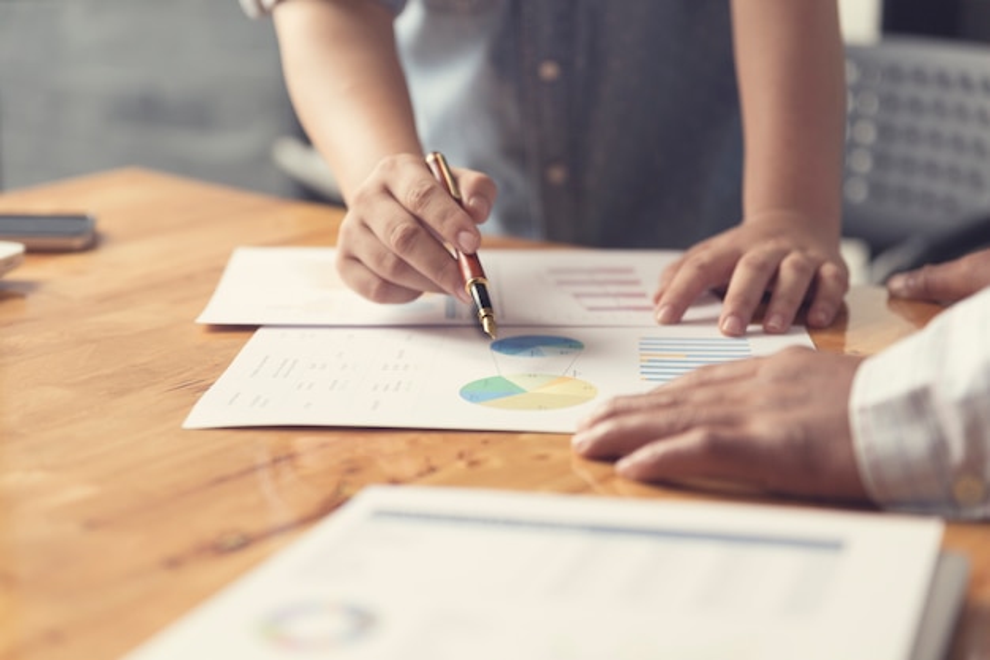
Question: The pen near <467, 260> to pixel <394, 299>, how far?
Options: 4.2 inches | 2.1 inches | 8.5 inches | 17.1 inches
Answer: 2.1 inches

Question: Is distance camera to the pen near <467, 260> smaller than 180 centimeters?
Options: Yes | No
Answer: Yes

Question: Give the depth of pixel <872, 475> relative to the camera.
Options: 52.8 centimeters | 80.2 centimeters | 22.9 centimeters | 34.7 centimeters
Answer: 80.2 centimeters

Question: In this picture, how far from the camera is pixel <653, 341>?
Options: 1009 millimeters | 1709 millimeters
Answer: 1009 millimeters

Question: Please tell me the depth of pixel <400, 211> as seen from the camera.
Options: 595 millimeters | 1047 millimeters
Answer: 1047 millimeters

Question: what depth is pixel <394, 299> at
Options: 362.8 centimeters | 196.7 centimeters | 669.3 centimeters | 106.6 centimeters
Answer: 106.6 centimeters

